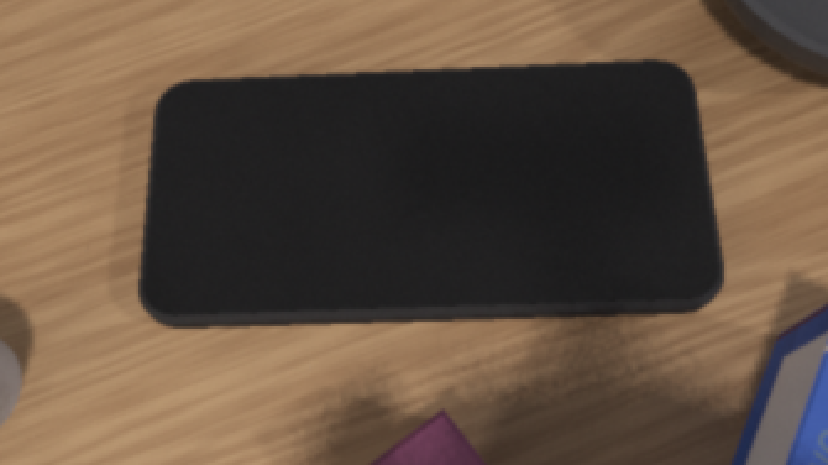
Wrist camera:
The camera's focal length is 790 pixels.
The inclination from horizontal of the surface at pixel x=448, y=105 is 0°.
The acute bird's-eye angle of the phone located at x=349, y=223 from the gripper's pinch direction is 0°.
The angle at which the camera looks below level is 67°.
